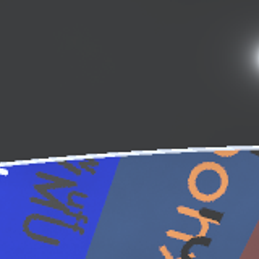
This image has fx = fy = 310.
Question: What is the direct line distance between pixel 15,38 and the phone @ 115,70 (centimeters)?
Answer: I'd say 4.3 cm.

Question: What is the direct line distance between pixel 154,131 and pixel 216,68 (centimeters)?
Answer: I'd say 3.9 cm.

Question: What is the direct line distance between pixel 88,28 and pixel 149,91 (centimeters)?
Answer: I'd say 3.6 cm.

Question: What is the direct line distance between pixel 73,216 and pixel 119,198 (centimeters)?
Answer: I'd say 2.3 cm.

